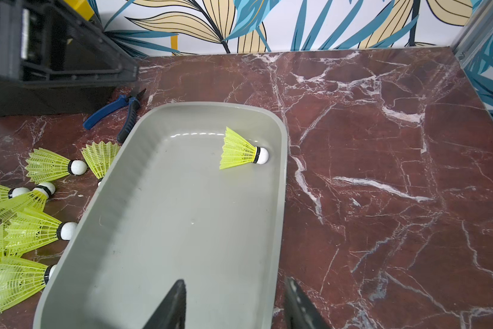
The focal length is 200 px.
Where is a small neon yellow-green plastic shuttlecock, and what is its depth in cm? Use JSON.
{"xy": [18, 277], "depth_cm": 27.8}
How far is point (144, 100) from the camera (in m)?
0.475
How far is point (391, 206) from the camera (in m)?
0.287
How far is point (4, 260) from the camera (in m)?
0.288
